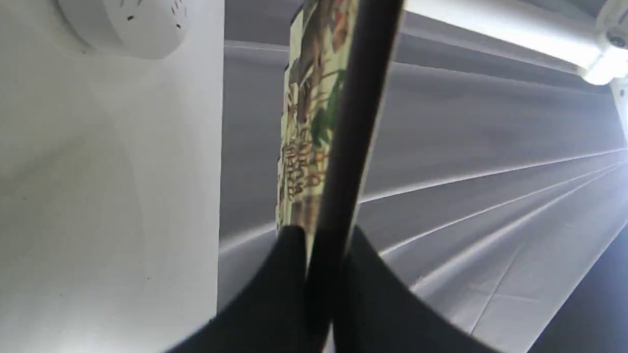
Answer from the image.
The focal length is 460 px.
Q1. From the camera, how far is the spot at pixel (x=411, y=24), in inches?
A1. 45.0 inches.

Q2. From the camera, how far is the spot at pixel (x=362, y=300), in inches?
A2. 3.2 inches.

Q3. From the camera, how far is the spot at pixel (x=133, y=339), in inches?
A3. 17.6 inches.

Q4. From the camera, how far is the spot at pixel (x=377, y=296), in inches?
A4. 3.3 inches.

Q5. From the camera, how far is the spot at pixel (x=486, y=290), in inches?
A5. 65.3 inches.

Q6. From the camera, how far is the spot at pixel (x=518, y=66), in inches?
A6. 46.1 inches.

